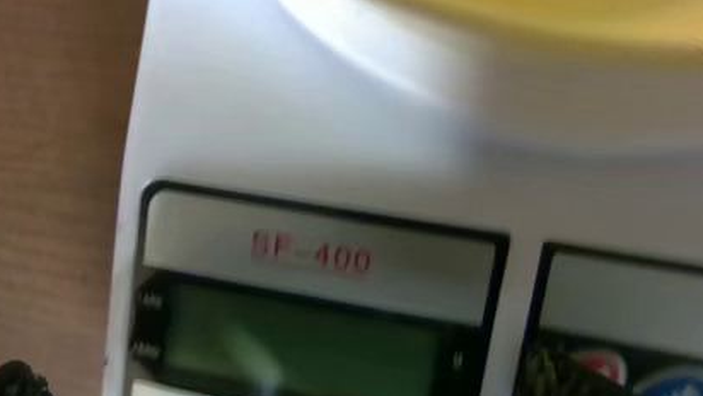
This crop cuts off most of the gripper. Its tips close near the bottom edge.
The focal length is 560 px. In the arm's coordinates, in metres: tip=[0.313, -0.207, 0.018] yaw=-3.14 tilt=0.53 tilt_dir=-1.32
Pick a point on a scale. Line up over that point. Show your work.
Scale: at (355, 246)
Going straight down, the gripper lands at: (286, 376)
Offset right in the image: about 0.013 m
Offset up in the image: about 0.025 m
Image right, in the arm's axes = (cos(yaw), sin(yaw)) = (cos(-3.14), sin(-3.14)) = (-1.000, -0.002)
Image up, in the arm's axes = (-sin(yaw), cos(yaw)) = (0.002, -1.000)
Move = offset right * image right + offset up * image up = 0.013 * (-1.000, -0.002) + 0.025 * (0.002, -1.000) = (-0.013, -0.025) m
Target = tip + move = (0.313, -0.207) + (-0.013, -0.025) = (0.300, -0.232) m
Distance to move = sqrt((-0.013)^2 + (-0.025)^2) = 0.028 m
Already lined up (within 0.02 m)? 0.028 >= 0.02, so no
